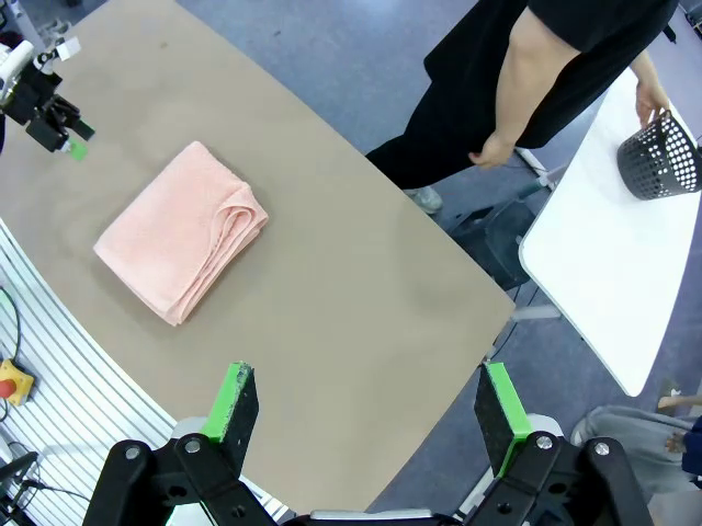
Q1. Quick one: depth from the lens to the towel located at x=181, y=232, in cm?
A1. 61.4

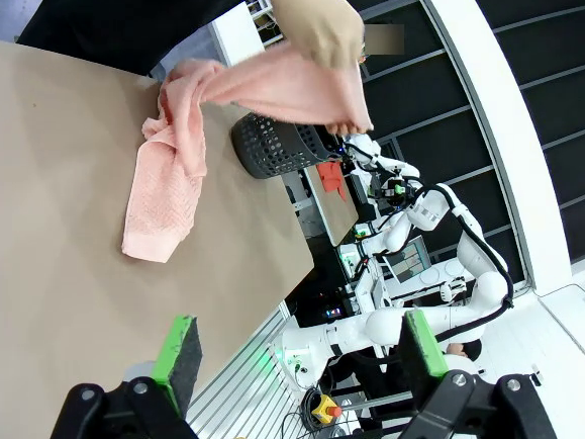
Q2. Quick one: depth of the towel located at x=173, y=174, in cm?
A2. 66.2

